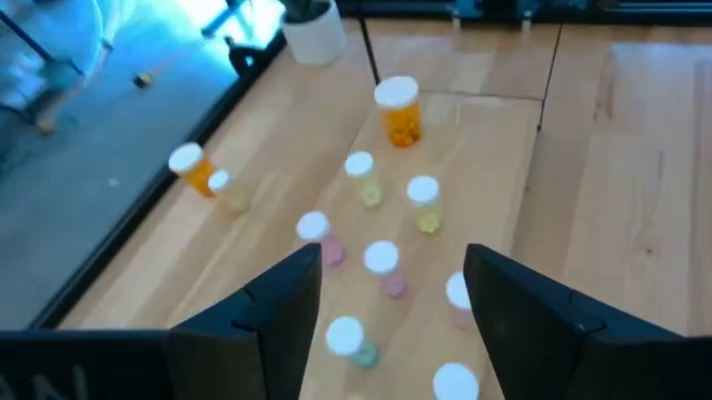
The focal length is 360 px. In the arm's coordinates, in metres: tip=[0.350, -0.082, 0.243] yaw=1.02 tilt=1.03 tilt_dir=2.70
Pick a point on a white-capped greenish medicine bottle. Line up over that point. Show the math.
White-capped greenish medicine bottle: at (349, 345)
Going straight down, the gripper lands: below the image
Offset right in the image ~ -0.045 m
Offset up in the image ~ 0.023 m
Image right, in the arm's axes = (cos(yaw), sin(yaw)) = (cos(1.02), sin(1.02)) = (0.523, 0.852)
Image up, in the arm's axes = (-sin(yaw), cos(yaw)) = (-0.852, 0.523)
Move = offset right * image right + offset up * image up = -0.045 * (0.523, 0.852) + 0.023 * (-0.852, 0.523) = (-0.043, -0.026) m
Target = tip + move = (0.350, -0.082) + (-0.043, -0.026) = (0.307, -0.108) m
Distance to move = sqrt((-0.043)**2 + (-0.026)**2) = 0.050 m
Lined up to begin with (within 0.02 m)? 0.050 >= 0.02, so no
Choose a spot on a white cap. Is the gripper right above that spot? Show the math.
White cap: at (396, 89)
Going straight down, the gripper lands: below the image
Offset right in the image ~ 0.006 m
Offset up in the image ~ 0.269 m
Image right, in the arm's axes = (cos(yaw), sin(yaw)) = (cos(1.02), sin(1.02)) = (0.523, 0.852)
Image up, in the arm's axes = (-sin(yaw), cos(yaw)) = (-0.852, 0.523)
Move = offset right * image right + offset up * image up = 0.006 * (0.523, 0.852) + 0.269 * (-0.852, 0.523) = (-0.226, 0.146) m
Target = tip + move = (0.350, -0.082) + (-0.226, 0.146) = (0.124, 0.064) m
Distance to move = sqrt((-0.226)**2 + 0.146**2) = 0.269 m
Lined up (within 0.02 m)? 0.269 >= 0.02, so no
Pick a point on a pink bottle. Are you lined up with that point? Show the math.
Pink bottle: at (313, 226)
Going straight down, the gripper lands: below the image
Offset right in the image ~ -0.077 m
Offset up in the image ~ 0.122 m
Image right, in the arm's axes = (cos(yaw), sin(yaw)) = (cos(1.02), sin(1.02)) = (0.523, 0.852)
Image up, in the arm's axes = (-sin(yaw), cos(yaw)) = (-0.852, 0.523)
Move = offset right * image right + offset up * image up = -0.077 * (0.523, 0.852) + 0.122 * (-0.852, 0.523) = (-0.144, -0.002) m
Target = tip + move = (0.350, -0.082) + (-0.144, -0.002) = (0.206, -0.084) m
Distance to move = sqrt((-0.144)**2 + (-0.002)**2) = 0.144 m
Lined up (within 0.02 m)? 0.144 >= 0.02, so no
